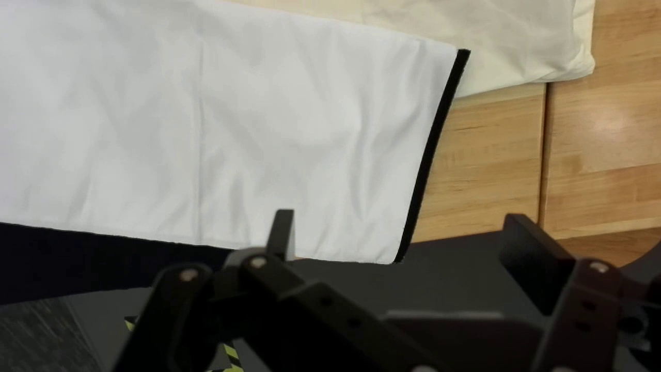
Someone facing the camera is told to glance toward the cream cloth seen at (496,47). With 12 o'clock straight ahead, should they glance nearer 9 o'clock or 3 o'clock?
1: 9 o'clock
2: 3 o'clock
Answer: 1: 9 o'clock
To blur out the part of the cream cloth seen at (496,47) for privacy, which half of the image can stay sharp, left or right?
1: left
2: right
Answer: 1: left
